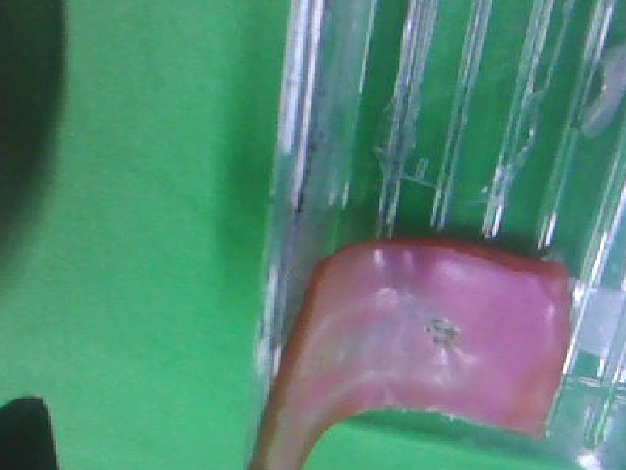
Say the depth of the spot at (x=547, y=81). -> 15.1 centimetres.
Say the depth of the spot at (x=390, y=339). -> 16.7 centimetres.
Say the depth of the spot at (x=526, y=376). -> 16.5 centimetres.
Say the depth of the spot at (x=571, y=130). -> 15.4 centimetres.
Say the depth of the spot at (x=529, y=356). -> 16.3 centimetres.
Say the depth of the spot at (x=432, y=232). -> 16.5 centimetres.
